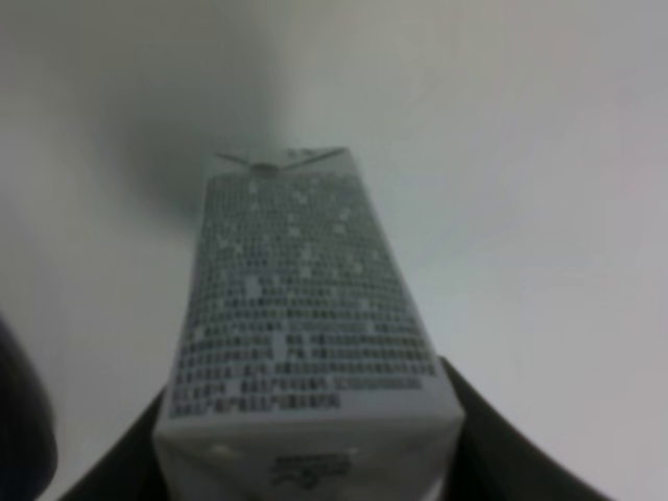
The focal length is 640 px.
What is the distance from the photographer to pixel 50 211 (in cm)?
24.3

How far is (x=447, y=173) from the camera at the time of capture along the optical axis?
0.841 ft

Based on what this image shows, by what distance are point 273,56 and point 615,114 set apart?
0.14 m

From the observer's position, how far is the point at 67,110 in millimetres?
237

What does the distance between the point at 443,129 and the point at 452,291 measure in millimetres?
66

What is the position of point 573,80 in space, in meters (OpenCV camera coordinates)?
(0.092, -0.072, 0.255)

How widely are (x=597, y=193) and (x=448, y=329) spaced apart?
0.271ft

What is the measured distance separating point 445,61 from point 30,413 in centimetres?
20.6

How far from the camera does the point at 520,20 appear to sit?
0.25 metres

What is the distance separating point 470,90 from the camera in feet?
0.82

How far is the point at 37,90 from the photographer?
9.23 inches

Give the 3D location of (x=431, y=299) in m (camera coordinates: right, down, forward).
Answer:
(0.038, 0.014, 0.266)

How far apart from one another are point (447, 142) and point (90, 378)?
0.17m

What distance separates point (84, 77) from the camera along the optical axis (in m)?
0.23

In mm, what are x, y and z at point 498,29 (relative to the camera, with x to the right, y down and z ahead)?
(61, -90, 248)

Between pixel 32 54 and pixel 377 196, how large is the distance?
5.36 inches

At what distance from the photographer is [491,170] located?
0.847 ft

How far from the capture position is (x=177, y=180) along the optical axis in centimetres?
24.6
